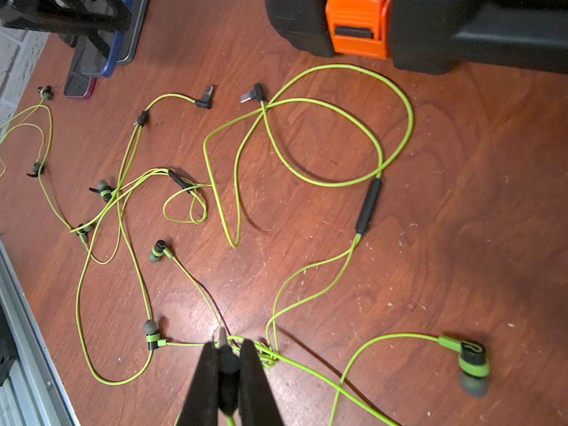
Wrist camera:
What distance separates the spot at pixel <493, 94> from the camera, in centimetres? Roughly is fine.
19

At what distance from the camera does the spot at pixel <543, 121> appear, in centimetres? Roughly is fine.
18

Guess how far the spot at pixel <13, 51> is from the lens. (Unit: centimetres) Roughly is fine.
42

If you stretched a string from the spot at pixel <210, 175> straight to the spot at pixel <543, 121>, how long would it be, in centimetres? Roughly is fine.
22

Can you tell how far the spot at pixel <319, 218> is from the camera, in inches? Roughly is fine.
8

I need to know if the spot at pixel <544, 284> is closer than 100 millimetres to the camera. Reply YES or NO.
NO.

